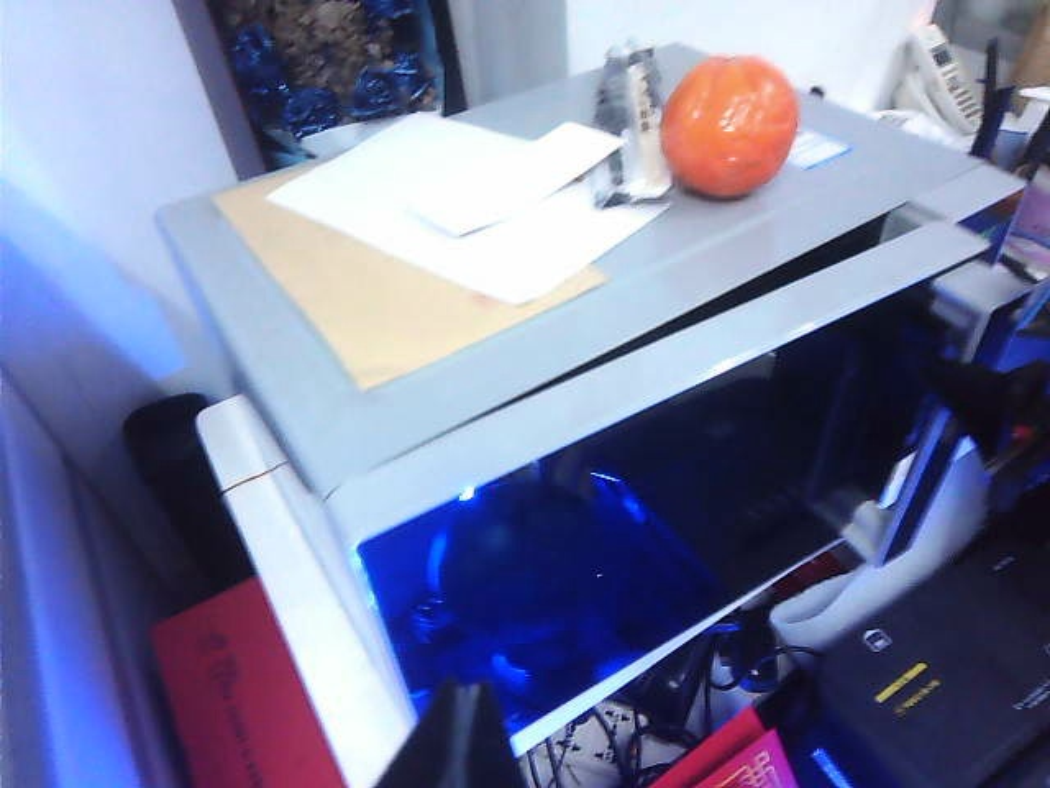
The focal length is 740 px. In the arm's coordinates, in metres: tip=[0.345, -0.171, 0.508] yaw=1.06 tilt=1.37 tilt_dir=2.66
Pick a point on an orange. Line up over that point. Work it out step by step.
Orange: at (730, 125)
Going straight down, the gripper lands: below the picture
Gap right in the picture ≈ 0.100 m
Gap up in the picture ≈ 0.356 m
Picture right, in the arm's axes = (cos(yaw), sin(yaw)) = (cos(1.06), sin(1.06)) = (0.489, 0.872)
Picture up, in the arm's axes = (-sin(yaw), cos(yaw)) = (-0.872, 0.489)
Move = gap right × picture right + gap up × picture up = 0.100 × (0.489, 0.872) + 0.356 × (-0.872, 0.489) = (-0.262, 0.261) m
Target = tip + move = (0.345, -0.171) + (-0.262, 0.261) = (0.083, 0.090) m
Length of the move = √((-0.262)² + 0.261²) = 0.370 m
Already lined up (within 0.02 m)? 0.370 ≥ 0.02, so no
